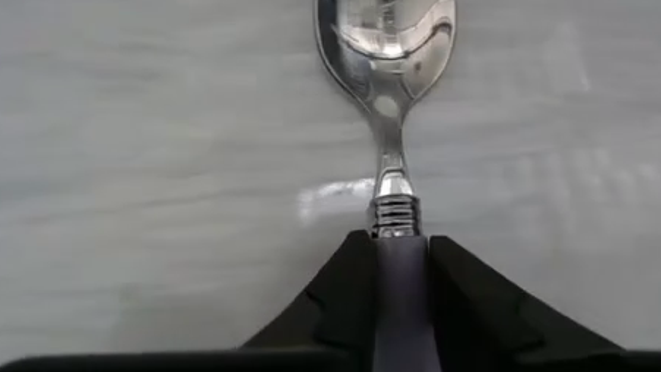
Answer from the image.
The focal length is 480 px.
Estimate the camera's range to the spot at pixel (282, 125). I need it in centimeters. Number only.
11.1

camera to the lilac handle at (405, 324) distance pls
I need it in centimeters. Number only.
9.7

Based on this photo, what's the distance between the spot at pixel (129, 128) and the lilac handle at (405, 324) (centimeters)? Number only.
7.5

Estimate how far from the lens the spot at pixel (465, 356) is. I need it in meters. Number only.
0.076

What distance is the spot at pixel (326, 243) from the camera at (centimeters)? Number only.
10.7

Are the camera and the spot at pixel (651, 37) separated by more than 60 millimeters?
Yes.

